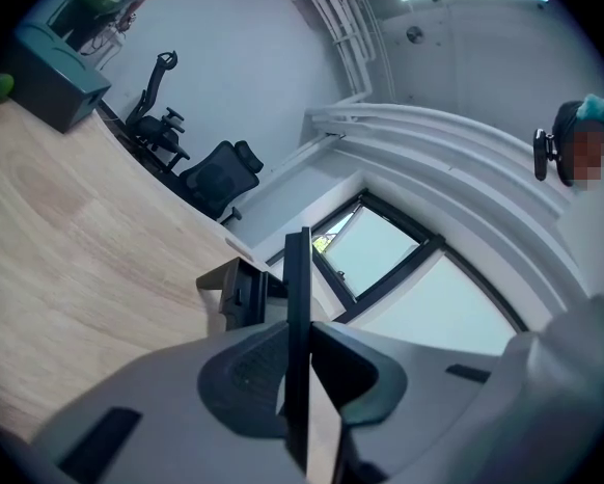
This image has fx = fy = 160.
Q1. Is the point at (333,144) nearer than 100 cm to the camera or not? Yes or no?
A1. no

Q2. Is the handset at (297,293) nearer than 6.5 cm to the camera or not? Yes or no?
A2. no

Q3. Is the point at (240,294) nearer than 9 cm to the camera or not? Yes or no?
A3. no

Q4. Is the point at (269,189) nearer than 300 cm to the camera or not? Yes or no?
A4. yes

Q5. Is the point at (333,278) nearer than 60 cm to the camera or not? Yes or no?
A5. no

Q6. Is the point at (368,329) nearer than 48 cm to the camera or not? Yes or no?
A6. no

